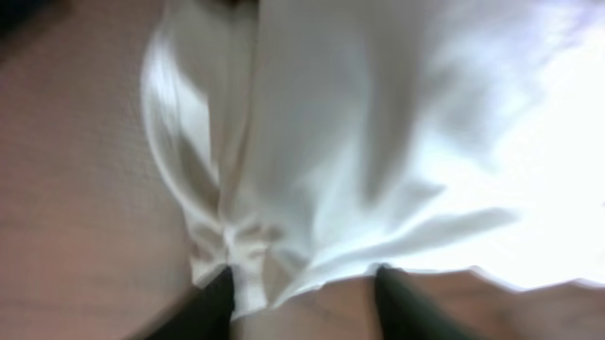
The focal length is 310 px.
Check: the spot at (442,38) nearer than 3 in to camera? No.
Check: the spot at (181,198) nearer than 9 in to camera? Yes.
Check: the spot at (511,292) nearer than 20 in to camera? Yes.
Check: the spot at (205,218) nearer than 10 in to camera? Yes.
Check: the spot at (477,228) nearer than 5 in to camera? No.
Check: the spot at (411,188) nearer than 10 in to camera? Yes.
